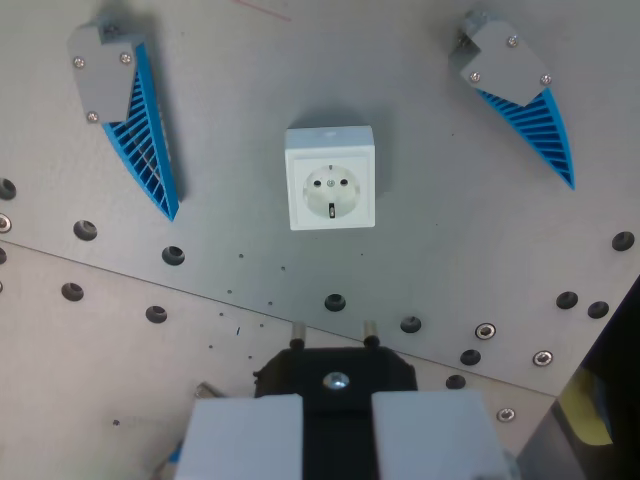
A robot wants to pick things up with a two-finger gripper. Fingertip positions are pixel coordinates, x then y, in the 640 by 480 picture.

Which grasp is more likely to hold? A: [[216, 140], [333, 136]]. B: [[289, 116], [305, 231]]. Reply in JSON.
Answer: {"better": "B", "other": "finger_hits_object"}

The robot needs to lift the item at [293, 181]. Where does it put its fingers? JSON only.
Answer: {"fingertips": [[274, 178], [387, 171]]}

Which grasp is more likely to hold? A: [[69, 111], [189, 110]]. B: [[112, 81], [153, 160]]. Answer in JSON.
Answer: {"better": "A", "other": "too_narrow"}

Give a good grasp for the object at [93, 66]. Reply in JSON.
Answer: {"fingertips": [[91, 125], [176, 118]]}

